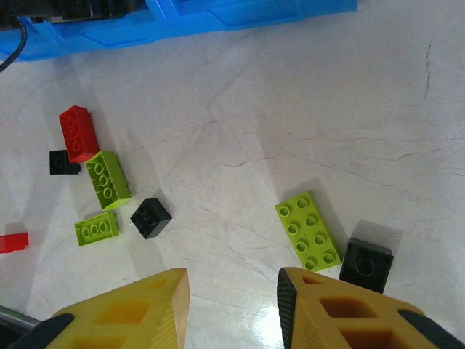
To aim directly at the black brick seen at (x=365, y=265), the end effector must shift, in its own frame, down.
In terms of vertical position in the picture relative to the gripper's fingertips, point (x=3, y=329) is further down.
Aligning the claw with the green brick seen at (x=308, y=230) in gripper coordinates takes 64 mm right and 73 mm down.
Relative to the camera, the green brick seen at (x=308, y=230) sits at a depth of 236 mm.
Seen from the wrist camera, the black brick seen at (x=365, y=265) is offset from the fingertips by 102 mm right.
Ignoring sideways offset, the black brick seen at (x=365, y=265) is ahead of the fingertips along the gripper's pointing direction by 96 mm.
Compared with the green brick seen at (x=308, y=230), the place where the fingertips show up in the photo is lower.
